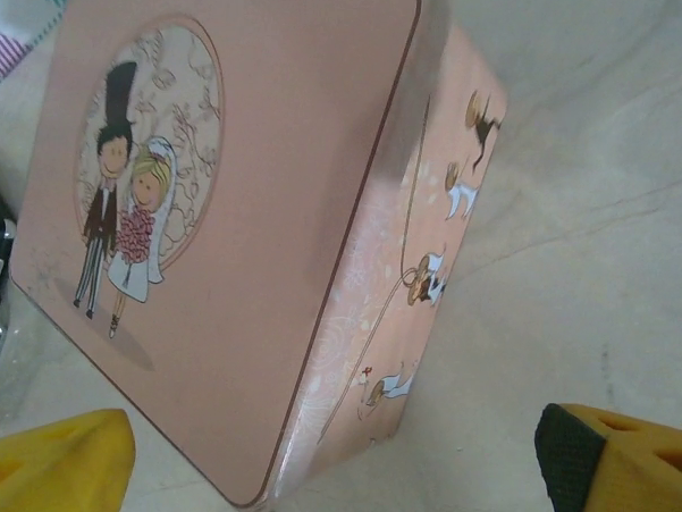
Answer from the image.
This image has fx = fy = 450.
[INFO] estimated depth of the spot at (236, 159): 0.16 metres
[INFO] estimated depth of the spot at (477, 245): 0.19 metres
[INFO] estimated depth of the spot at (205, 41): 0.18 metres
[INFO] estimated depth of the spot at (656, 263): 0.16 metres
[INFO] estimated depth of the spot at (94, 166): 0.22 metres
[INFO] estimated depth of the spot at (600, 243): 0.17 metres
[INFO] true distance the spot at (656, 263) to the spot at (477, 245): 0.06 metres
